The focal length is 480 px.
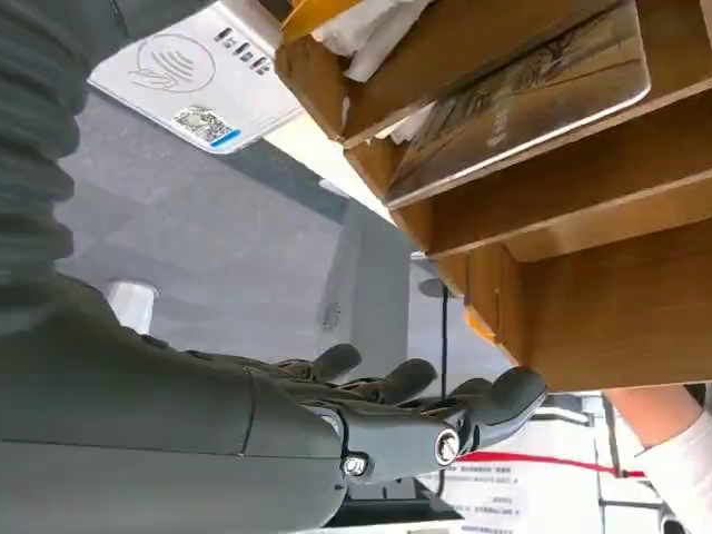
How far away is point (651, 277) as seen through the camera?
7.36 inches

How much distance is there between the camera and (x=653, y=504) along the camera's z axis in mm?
4787

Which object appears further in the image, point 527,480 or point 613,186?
point 527,480

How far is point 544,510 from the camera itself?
4.630 m

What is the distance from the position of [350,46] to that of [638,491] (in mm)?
6162

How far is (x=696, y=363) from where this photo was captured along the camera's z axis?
0.165m

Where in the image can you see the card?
(522, 95)

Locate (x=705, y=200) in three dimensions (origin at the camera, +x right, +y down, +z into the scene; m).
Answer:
(0.134, -0.026, 0.174)

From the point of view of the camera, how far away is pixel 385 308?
1401mm

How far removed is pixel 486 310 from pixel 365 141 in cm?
9.0

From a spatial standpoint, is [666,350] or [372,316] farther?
[372,316]

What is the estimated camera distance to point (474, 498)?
5.067 m

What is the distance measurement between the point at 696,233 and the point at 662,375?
59mm

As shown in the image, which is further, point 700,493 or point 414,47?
point 700,493

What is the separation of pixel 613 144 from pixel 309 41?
9.9 cm

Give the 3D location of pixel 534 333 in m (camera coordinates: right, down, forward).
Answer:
(0.082, 0.030, 0.215)

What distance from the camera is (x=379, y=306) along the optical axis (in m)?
1.392

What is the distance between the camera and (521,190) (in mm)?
159
